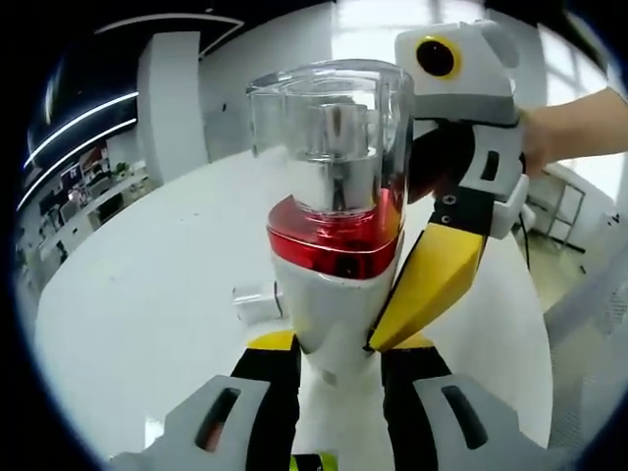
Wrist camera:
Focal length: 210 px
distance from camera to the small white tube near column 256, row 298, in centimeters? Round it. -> I'd say 16 cm.
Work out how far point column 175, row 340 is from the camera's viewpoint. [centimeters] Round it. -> 14 cm.
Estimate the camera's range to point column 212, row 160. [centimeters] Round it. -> About 267 cm from the camera.
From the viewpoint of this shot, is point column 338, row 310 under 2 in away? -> Nope.
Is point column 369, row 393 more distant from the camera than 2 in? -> Yep.
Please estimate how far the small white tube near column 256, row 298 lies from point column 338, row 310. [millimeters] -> 121 mm
